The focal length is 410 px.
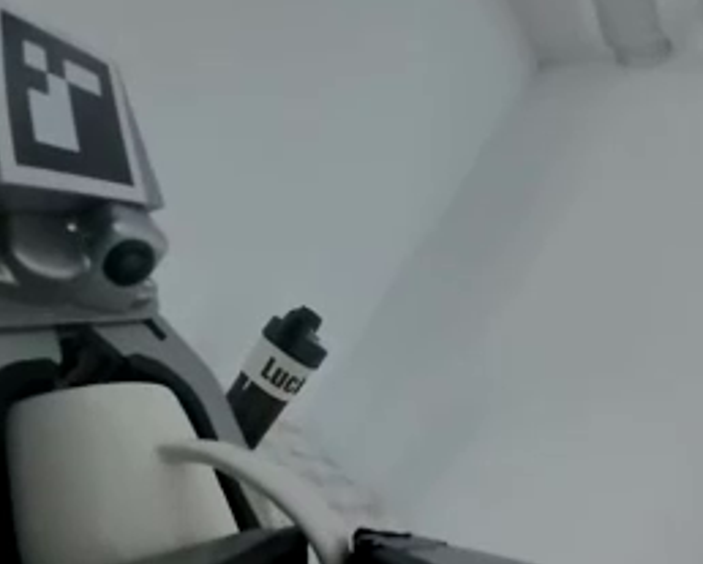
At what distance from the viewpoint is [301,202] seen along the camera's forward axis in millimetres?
759

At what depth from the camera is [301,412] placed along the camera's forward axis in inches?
35.09

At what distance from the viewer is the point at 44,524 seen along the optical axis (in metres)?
0.07

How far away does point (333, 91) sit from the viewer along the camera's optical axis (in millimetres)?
731

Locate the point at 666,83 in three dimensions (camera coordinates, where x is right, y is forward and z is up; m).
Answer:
(0.653, 0.707, 0.426)

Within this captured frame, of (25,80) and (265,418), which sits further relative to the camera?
(265,418)

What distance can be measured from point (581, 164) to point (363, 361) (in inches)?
23.79

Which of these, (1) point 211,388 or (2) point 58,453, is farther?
(1) point 211,388

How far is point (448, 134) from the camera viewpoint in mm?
893

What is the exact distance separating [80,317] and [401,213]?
31.78 inches

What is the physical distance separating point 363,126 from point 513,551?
2.514 ft

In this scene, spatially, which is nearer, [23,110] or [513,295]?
[23,110]

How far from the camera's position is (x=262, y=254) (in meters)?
0.75

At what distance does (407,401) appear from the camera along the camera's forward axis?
739mm

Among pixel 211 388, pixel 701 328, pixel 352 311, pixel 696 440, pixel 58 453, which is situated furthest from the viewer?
pixel 352 311

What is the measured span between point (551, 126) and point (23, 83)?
0.99 m

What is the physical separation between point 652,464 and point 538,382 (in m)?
0.21

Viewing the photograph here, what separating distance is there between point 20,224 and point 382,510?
658 millimetres

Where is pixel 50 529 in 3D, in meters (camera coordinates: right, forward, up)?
(-0.072, 0.073, -0.058)

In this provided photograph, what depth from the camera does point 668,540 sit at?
36.8 cm

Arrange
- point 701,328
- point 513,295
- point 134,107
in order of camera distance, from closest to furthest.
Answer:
point 701,328 < point 134,107 < point 513,295

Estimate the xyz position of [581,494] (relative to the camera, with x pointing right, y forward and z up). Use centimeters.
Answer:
(31.5, 47.0, -27.9)

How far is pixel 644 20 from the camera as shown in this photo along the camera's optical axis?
71.0 cm
